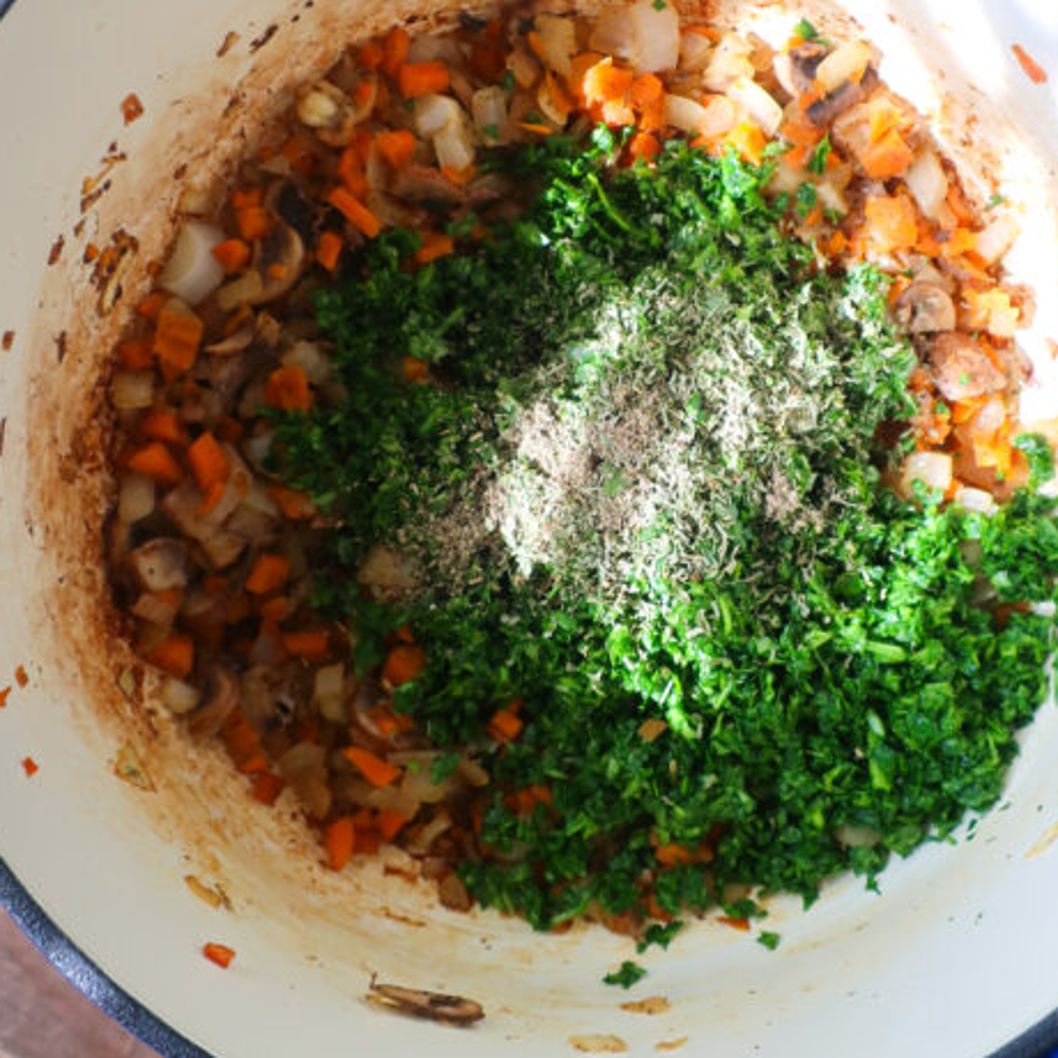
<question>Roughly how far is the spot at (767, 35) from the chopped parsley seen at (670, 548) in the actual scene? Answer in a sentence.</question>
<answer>I'd say 9.8 centimeters.</answer>
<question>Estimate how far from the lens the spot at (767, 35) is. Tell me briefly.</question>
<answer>39.5 centimeters, roughly.</answer>
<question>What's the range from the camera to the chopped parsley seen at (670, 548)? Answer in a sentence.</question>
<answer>It's roughly 37.0 centimeters from the lens.</answer>
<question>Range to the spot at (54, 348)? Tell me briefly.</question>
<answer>Roughly 36.3 centimeters.</answer>
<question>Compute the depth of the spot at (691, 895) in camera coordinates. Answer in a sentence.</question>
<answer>The spot at (691, 895) sits about 37.8 centimeters away.</answer>
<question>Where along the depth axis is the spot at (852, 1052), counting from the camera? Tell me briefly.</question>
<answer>35.0 centimeters or so.</answer>
